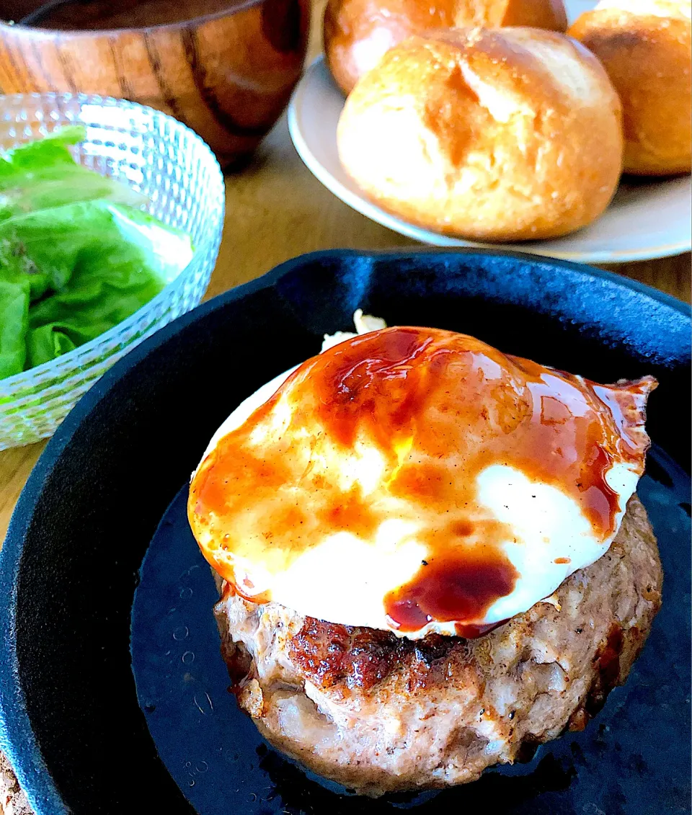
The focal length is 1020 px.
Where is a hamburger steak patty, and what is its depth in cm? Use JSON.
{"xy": [442, 678], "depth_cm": 21.6}
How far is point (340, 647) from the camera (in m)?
0.218
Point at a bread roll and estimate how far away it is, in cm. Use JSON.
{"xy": [486, 132], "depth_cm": 31.9}
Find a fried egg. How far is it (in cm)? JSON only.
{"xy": [417, 481], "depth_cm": 21.7}
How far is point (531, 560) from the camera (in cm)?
21.4
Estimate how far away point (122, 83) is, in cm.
35.1
